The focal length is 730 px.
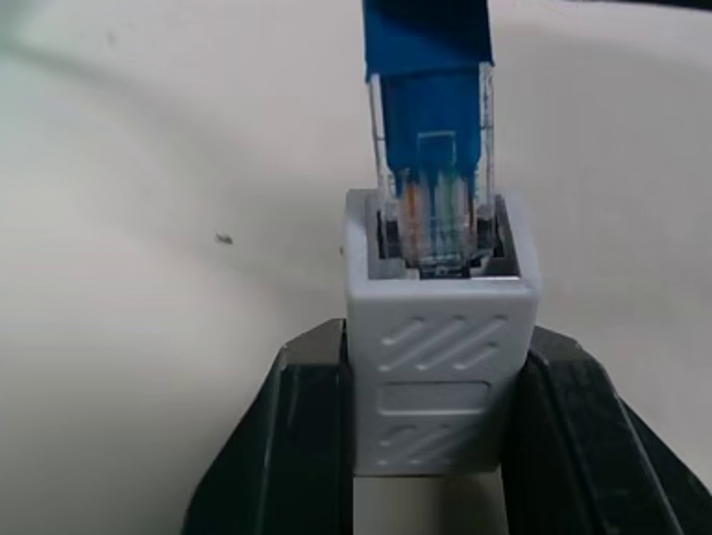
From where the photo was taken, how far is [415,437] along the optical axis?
3.52 inches

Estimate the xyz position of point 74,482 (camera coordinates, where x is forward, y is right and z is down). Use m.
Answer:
(0.095, -0.037, 0.028)

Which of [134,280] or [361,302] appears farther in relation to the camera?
[134,280]

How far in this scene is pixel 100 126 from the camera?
0.154 meters

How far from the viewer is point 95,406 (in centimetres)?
10.4

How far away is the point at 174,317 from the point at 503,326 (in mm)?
58

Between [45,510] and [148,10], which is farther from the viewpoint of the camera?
[148,10]

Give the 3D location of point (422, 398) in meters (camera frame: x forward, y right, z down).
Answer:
(0.086, 0.008, 0.016)

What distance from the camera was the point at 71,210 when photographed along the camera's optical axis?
0.135m

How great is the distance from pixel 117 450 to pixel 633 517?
2.64 inches

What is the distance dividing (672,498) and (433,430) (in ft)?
0.101

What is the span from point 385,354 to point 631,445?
0.027 metres

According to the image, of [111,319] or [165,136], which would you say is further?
[165,136]

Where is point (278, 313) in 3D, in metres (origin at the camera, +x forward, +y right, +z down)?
(0.115, -0.012, 0.007)

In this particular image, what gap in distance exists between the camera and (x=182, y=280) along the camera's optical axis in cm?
12.2

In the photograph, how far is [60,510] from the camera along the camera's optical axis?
0.302 feet

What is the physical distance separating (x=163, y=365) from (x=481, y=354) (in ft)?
0.166

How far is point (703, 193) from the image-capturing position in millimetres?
139

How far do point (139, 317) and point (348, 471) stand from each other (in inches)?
2.23

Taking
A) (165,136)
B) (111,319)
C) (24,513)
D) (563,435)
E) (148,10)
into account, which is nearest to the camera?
(563,435)

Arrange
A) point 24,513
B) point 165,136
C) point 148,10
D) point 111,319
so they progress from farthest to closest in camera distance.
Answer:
point 148,10 → point 165,136 → point 111,319 → point 24,513

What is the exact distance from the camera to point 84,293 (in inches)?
4.72

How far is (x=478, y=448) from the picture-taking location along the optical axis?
90mm
